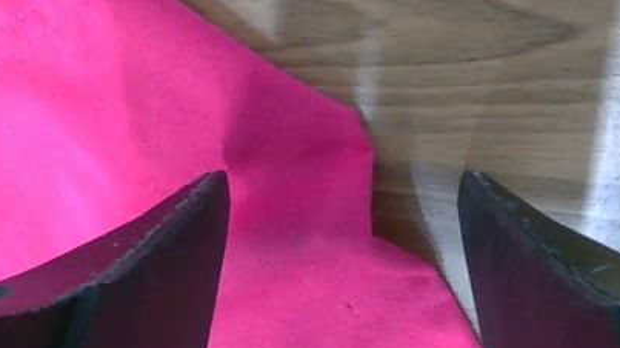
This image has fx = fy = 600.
(1) How deep is the pink fabric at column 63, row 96 relative to the fingertips, in the gripper's pointing direction? No need to be exact. Don't use digits.
Solution: Twenty-six millimetres.
(2) Do we move right or left to line up with the pink fabric?
Solution: Left.
